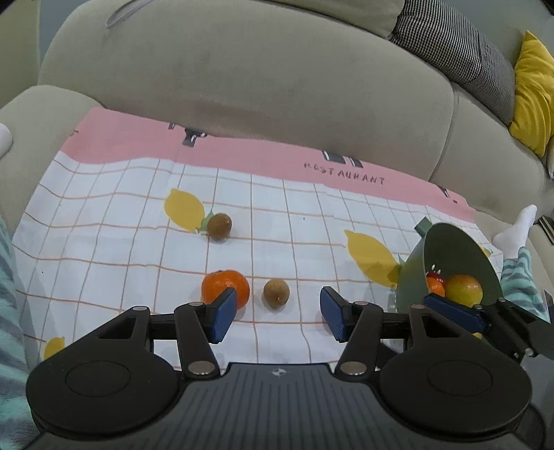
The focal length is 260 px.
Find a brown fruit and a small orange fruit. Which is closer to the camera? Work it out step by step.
Brown fruit: at (276, 289), depth ~ 24.0 cm
Small orange fruit: at (216, 281), depth ~ 21.2 cm
Compare the depths: 21.2 < 24.0
Closer to the camera: small orange fruit
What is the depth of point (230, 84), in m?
0.40
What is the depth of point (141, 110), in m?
0.40
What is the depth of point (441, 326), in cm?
7.5
